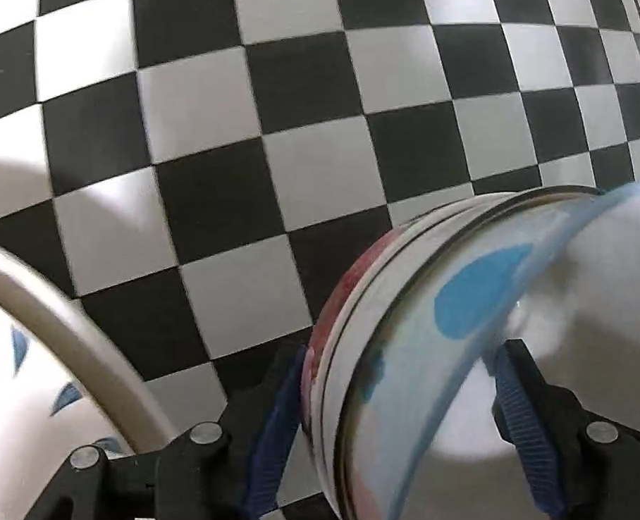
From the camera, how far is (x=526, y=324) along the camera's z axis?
13.9cm

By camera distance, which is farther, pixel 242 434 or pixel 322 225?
pixel 322 225

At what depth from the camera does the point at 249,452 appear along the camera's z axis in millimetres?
79

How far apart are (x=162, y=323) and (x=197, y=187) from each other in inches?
1.96

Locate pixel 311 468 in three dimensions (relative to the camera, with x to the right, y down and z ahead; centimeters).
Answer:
(-0.7, 8.6, 16.4)

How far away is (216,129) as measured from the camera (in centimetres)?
14.6

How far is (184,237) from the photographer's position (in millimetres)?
147

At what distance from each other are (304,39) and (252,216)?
7.1 cm

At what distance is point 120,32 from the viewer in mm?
134

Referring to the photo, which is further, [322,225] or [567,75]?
[567,75]

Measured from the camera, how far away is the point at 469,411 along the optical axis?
0.467ft

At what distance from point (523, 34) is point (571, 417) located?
0.600ft

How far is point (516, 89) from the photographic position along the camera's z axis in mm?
175

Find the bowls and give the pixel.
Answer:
(539, 356)

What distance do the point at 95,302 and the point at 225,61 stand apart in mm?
99

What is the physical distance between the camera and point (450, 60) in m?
0.165

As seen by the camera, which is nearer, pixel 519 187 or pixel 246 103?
pixel 246 103

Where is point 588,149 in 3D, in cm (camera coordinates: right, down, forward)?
(14.0, -5.8, 18.9)
